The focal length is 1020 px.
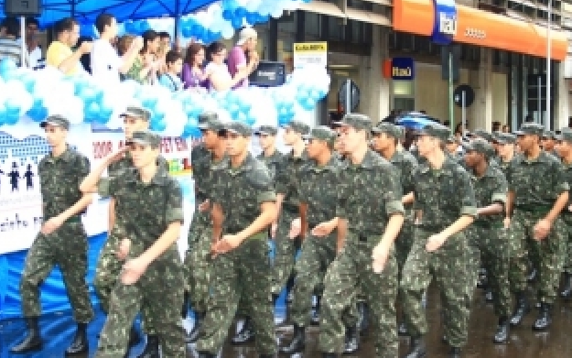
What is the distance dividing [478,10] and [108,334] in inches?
911

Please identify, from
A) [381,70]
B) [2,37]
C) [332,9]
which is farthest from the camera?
[381,70]

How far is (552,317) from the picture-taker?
34.9ft

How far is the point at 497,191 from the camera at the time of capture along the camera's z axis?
8.97m

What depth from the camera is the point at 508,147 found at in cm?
1033

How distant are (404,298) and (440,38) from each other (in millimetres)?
17390

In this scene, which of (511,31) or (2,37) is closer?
(2,37)

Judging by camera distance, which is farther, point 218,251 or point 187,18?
point 187,18

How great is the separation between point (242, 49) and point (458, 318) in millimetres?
6799

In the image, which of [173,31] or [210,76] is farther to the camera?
[173,31]

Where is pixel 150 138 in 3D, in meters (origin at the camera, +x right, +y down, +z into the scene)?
(-0.92, -0.27, 6.88)

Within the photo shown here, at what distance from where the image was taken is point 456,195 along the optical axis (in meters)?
8.08

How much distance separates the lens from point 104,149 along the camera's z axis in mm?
10744

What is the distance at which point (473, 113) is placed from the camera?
1320 inches

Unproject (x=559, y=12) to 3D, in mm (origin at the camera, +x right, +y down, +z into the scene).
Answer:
(10166, -6188, 37853)

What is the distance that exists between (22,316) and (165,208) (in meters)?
3.11

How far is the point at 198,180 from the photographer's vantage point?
31.7ft

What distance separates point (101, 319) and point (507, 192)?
4234 millimetres

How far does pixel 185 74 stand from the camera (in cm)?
1291

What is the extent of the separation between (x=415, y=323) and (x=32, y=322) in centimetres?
321

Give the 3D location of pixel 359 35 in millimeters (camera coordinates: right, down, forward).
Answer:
(1810, -3551, 25167)

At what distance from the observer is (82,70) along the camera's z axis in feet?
34.7

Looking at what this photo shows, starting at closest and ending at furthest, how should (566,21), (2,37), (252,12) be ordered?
1. (2,37)
2. (252,12)
3. (566,21)
